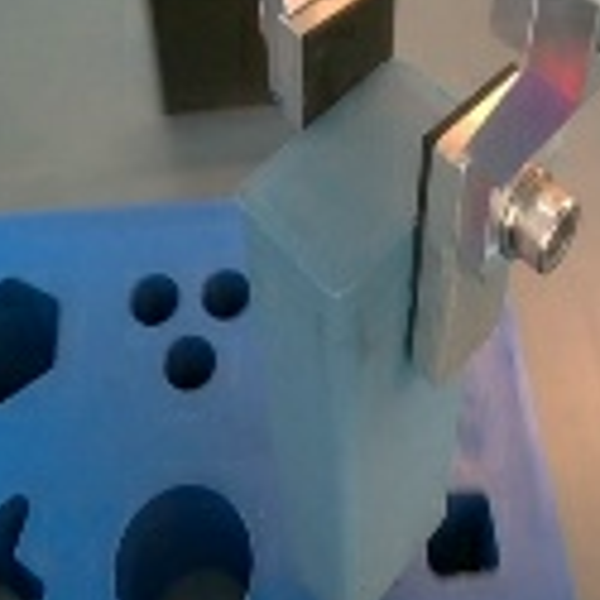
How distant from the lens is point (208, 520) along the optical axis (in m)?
0.257

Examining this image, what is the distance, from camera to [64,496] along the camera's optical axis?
0.800 feet

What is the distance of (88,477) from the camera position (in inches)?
9.74

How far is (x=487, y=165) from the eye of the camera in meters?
0.111

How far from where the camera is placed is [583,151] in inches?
15.58

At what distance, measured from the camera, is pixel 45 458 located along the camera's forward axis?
0.251 m

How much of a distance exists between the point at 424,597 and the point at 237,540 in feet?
0.219

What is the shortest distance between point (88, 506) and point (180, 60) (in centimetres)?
20.3

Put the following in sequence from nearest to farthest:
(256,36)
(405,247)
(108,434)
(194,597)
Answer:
1. (405,247)
2. (108,434)
3. (194,597)
4. (256,36)

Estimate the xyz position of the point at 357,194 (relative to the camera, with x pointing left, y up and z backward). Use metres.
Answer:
(-0.010, 0.013, -0.133)

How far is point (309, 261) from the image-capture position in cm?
12.7

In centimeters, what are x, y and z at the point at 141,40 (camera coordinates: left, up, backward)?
(8.7, 10.6, -43.7)

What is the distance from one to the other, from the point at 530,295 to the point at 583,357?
0.033 meters

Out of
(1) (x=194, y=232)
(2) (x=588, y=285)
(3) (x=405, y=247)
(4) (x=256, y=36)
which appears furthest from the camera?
(4) (x=256, y=36)

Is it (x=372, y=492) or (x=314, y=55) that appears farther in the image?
(x=372, y=492)

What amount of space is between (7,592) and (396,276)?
19.3 cm

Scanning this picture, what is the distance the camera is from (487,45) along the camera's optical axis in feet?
1.432

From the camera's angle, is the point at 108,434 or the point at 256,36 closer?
the point at 108,434

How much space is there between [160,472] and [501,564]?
4.46 inches

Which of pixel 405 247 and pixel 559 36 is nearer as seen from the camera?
pixel 559 36

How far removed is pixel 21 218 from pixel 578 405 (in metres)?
0.237

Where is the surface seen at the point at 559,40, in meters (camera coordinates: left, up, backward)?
(-0.033, 0.024, -0.097)

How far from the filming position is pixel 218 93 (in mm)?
405
